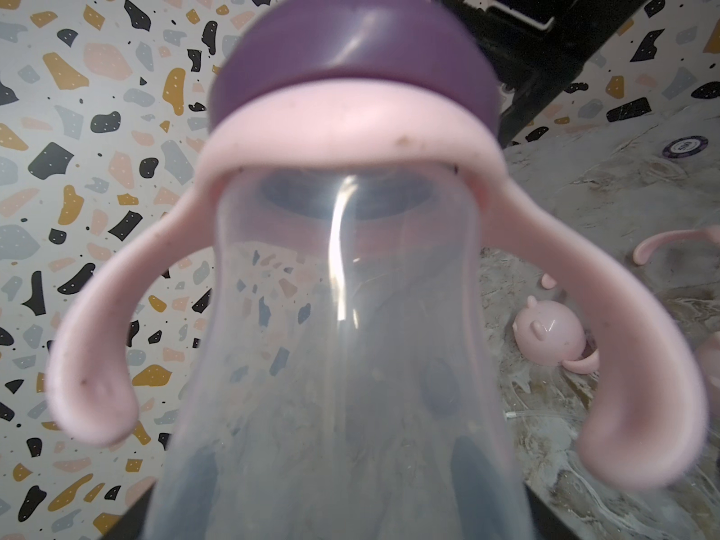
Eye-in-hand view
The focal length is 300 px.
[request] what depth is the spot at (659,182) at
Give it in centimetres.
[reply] 46.7
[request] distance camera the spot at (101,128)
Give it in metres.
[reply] 0.449
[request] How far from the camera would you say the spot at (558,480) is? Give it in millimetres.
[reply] 304
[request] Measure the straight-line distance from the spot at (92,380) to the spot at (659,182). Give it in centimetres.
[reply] 63.2
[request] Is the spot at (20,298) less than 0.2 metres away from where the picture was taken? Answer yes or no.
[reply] No
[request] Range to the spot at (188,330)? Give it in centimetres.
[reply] 55.2
